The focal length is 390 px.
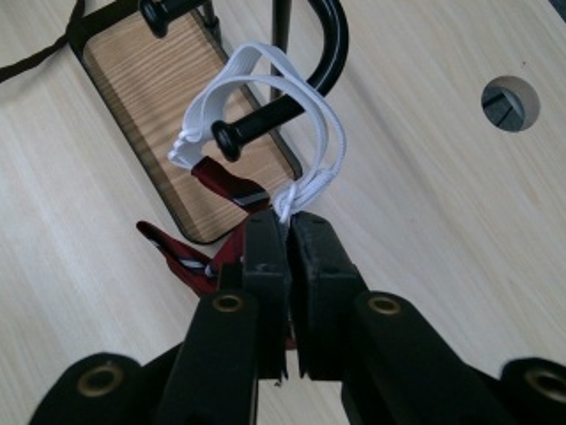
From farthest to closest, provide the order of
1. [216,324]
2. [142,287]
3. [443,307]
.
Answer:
[443,307] → [142,287] → [216,324]

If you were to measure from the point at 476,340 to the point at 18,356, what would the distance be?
0.349 meters

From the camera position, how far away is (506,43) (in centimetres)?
34.9

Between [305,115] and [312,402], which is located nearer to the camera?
[312,402]

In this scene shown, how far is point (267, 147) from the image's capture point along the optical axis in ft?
0.987

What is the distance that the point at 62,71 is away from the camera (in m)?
0.300

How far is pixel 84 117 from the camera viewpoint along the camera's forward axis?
0.297 metres

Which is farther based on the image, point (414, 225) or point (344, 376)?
point (414, 225)

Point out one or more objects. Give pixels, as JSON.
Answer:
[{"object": "hook", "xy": [260, 130]}, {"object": "red bow tie", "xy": [213, 257]}]

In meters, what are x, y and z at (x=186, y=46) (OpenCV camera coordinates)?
(-0.078, -0.134, 0.305)

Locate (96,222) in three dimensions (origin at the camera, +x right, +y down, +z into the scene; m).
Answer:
(-0.146, 0.008, 0.288)

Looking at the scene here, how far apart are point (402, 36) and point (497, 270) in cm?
20.8

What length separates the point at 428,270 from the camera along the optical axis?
31.4 centimetres

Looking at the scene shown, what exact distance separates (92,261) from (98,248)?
0.010 m

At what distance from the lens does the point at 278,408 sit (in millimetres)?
287

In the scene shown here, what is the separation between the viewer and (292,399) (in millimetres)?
289

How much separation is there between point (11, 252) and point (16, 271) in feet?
0.052

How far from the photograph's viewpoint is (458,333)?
310 millimetres
